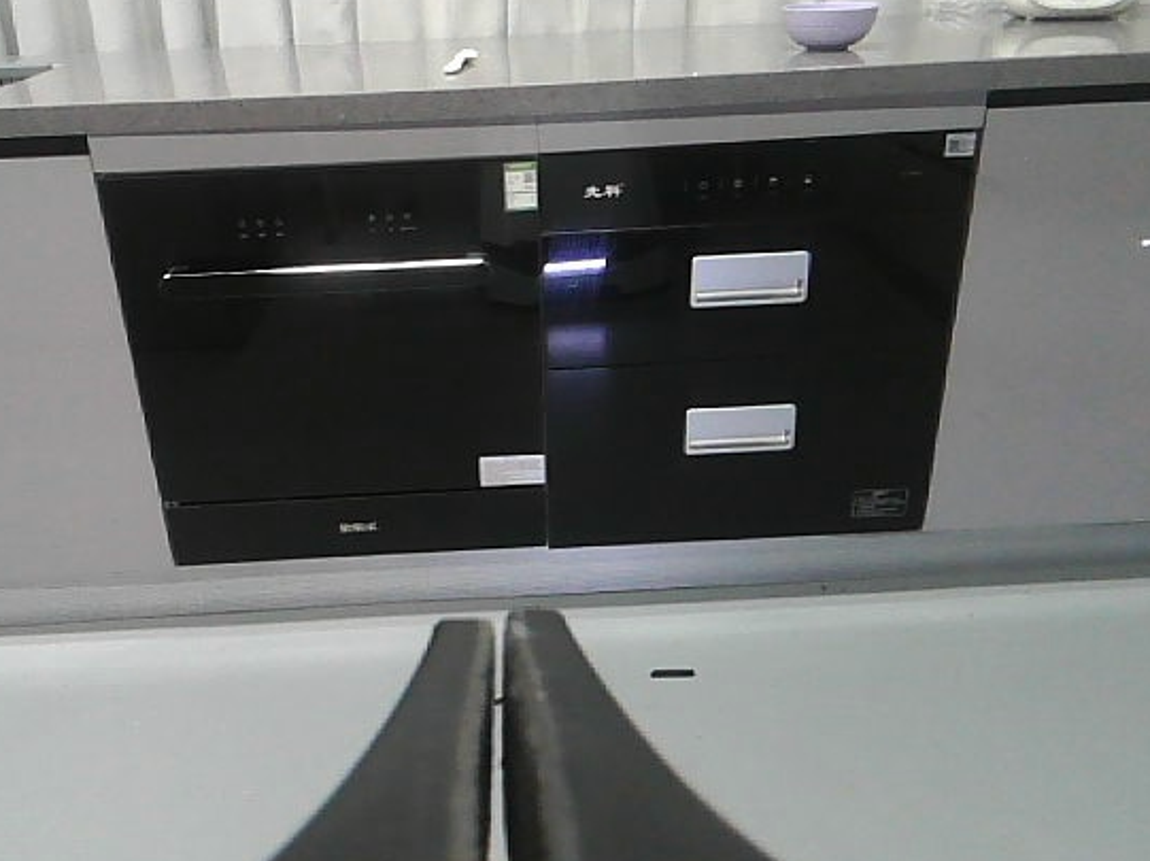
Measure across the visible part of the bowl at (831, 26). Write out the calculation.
Actual size ≈ 10.9 cm
Endpoints: (787, 26), (870, 26)
Size in the image = 870 - 787 = 83 px
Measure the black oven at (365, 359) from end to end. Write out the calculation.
Actual size ≈ 56.9 cm
Endpoints: (136, 370), (538, 351)
Size in the image = √((538 - 136)² + (370 - 351)²) = 402 px
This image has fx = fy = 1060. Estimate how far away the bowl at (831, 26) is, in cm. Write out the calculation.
Distance = focal length × actual size / size in the image = 1060 × 10.9 / 83 = 139.2 cm
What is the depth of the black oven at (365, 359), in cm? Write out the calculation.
Distance = focal length × actual size / size in the image = 1060 × 56.9 / 402 = 150.0 cm
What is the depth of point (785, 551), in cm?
167.7
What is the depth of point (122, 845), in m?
1.279
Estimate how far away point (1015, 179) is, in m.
1.414
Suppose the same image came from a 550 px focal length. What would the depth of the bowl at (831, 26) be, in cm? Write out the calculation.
Distance = focal length × actual size / size in the image = 550 × 10.9 / 83 = 72.2 cm
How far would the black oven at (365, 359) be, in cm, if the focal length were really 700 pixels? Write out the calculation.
Distance = focal length × actual size / size in the image = 700 × 56.9 / 402 = 99.1 cm
